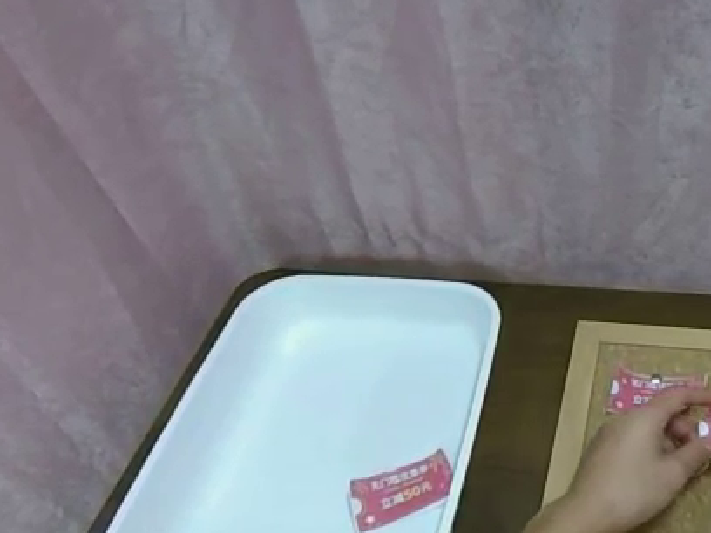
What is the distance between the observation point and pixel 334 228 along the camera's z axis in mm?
901

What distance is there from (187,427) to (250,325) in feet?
0.369

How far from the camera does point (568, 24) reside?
59.4cm

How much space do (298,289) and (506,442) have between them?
0.258m

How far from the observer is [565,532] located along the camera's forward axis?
1.882ft

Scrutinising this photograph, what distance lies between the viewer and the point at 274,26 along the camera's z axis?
0.694 meters

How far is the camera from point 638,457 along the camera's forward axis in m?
0.593

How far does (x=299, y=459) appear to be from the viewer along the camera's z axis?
0.770 m

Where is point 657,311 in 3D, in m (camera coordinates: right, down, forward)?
(0.301, 0.056, 0.829)

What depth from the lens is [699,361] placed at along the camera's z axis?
0.746 m

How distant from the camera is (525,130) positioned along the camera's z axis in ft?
2.313

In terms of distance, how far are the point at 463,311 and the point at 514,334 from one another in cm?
8.9

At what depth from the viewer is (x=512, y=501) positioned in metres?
0.753

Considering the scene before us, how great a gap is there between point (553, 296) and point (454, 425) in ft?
0.692

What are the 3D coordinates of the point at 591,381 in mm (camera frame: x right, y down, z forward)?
(211, 120, 763)

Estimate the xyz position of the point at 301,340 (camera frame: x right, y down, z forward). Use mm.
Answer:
(-45, 73, 830)

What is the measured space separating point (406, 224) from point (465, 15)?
0.974ft
